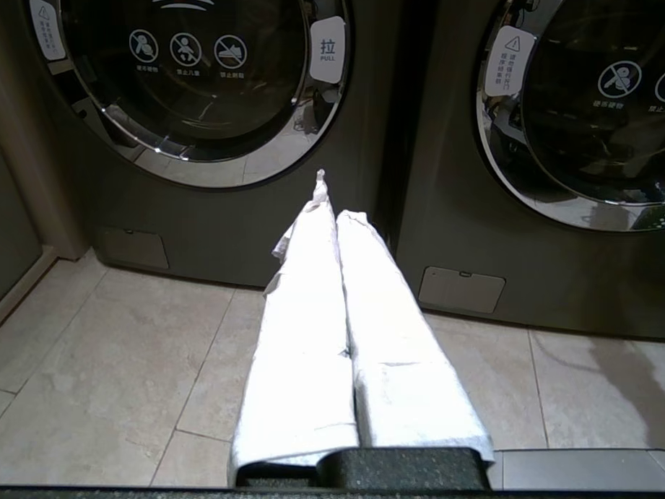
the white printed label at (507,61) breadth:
6 cm
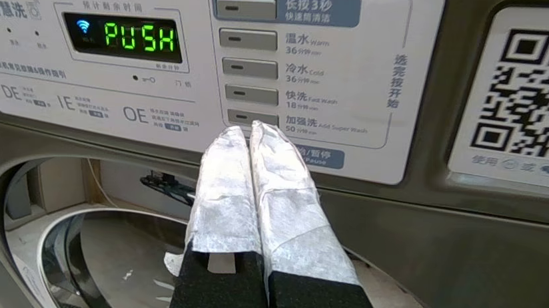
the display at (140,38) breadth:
2 cm
